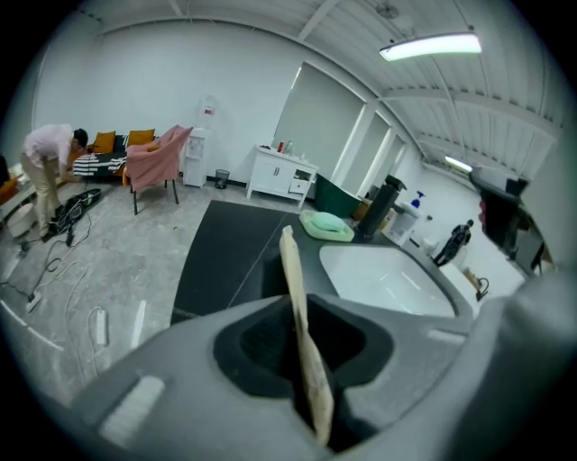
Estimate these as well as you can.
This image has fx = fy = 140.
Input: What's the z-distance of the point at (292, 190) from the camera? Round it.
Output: 2.1 metres
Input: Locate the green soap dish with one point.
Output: (325, 225)
